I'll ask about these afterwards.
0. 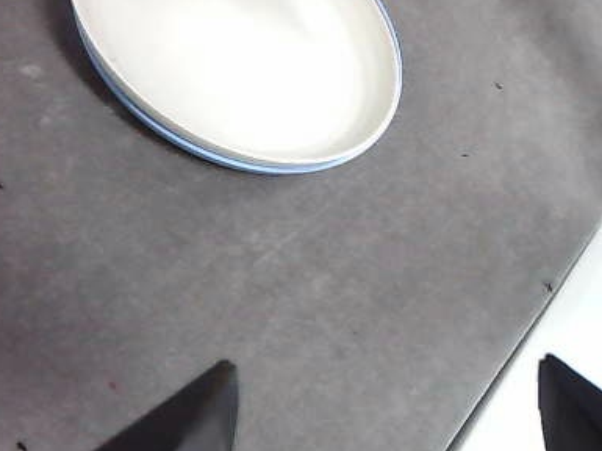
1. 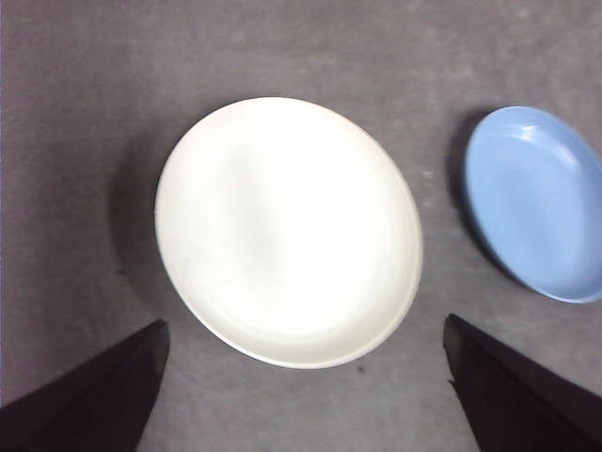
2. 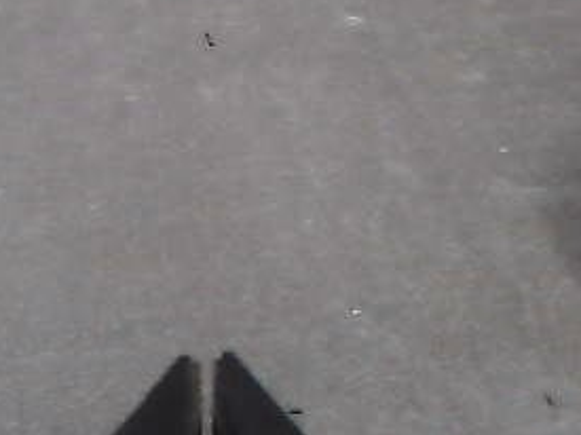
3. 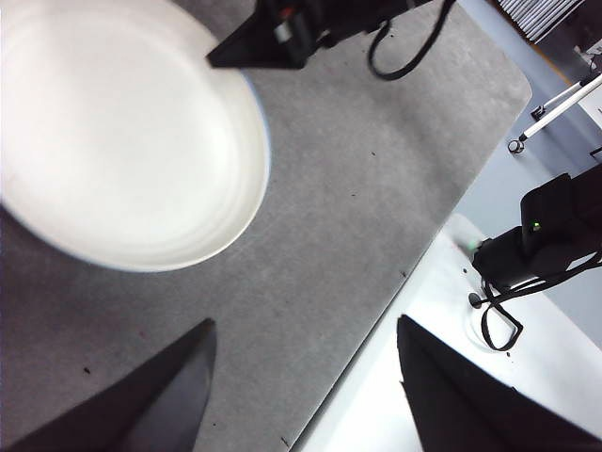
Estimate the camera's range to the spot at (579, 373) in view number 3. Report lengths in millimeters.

It's roughly 546 mm from the lens.

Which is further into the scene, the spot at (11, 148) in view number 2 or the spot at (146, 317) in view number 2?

The spot at (11, 148) in view number 2, I'd say.

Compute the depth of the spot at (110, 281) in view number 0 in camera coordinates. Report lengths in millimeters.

361 mm or so.

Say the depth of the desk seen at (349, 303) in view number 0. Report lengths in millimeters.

It's 405 mm away.

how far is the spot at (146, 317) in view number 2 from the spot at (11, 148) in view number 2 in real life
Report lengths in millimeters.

It's about 120 mm.

